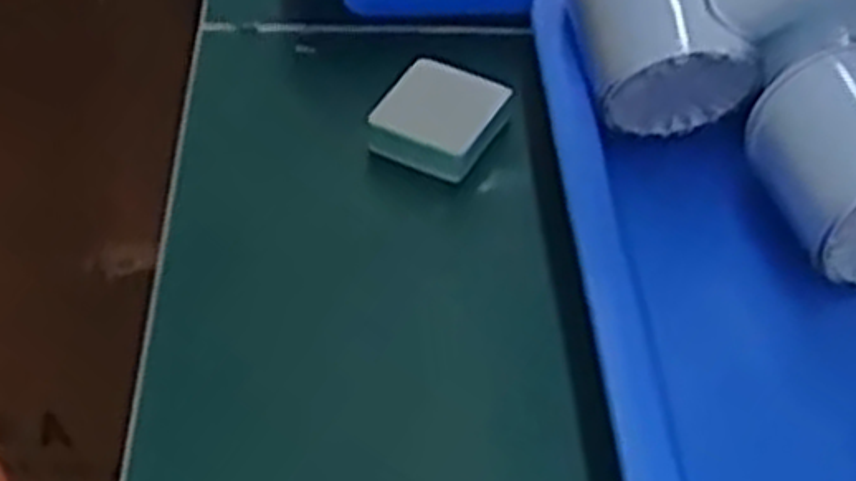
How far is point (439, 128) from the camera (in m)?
0.431
